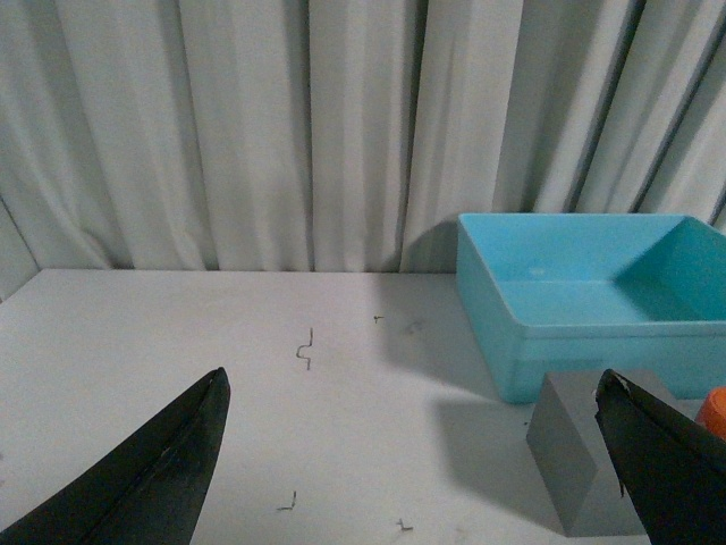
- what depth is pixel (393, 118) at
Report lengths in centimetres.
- 51.7 centimetres.
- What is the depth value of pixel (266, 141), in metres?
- 0.529 metres.
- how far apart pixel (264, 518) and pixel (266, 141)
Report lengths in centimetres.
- 39.3 centimetres.
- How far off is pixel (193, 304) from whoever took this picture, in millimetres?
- 571 millimetres.
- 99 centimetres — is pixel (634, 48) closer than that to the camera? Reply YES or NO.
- YES.
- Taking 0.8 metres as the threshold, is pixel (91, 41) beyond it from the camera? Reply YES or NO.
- NO.
